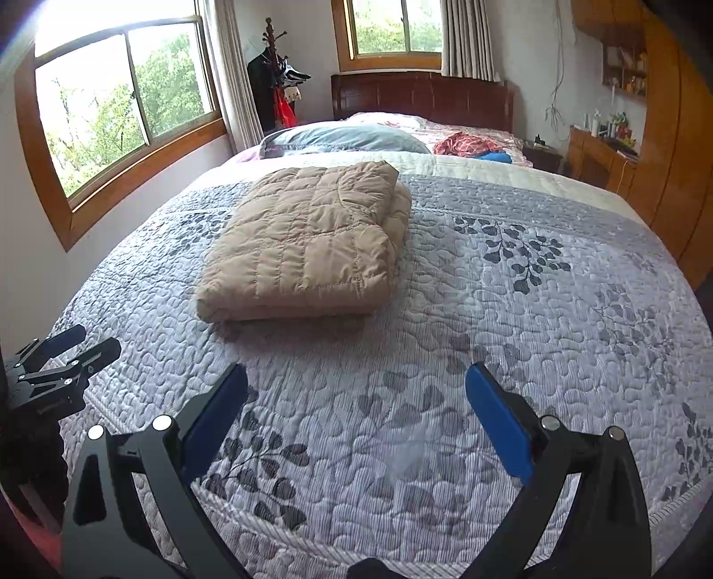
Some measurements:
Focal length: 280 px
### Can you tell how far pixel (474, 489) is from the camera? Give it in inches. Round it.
Pixel (474, 489) sits about 7 in away.

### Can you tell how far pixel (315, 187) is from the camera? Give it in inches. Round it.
Pixel (315, 187) sits about 14 in away.

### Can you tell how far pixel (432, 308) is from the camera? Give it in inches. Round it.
Pixel (432, 308) sits about 12 in away.

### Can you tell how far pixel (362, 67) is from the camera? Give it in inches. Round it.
Pixel (362, 67) sits about 80 in away.

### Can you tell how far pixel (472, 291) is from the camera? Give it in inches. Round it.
Pixel (472, 291) sits about 12 in away.

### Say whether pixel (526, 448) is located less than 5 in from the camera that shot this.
Yes.

